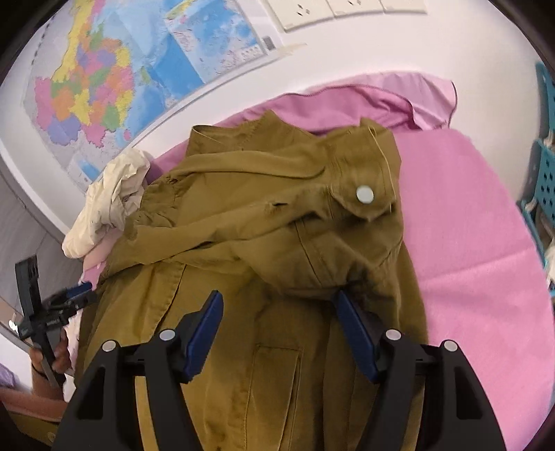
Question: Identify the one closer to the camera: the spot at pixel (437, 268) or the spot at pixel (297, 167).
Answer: spot at pixel (437, 268)

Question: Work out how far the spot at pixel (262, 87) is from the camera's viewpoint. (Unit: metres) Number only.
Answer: 0.295

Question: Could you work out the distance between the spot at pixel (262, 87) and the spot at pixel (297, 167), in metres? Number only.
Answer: 0.214

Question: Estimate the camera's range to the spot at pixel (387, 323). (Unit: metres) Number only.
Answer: 0.086

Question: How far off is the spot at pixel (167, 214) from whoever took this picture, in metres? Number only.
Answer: 0.248

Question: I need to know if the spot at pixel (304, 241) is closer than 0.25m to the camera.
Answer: yes

